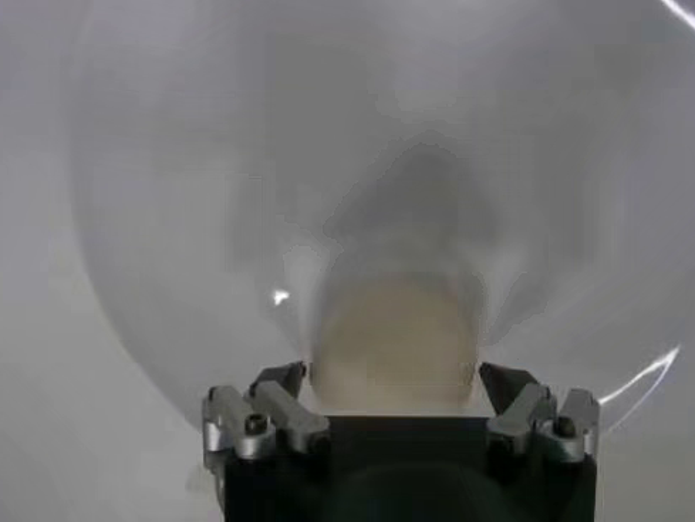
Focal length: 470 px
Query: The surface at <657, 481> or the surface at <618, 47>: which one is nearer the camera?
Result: The surface at <618, 47>.
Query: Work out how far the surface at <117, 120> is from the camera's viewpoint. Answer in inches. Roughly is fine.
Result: 9 inches.
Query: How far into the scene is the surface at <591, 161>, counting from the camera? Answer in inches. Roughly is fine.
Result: 9 inches.
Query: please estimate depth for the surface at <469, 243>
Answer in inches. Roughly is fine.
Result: 9 inches.
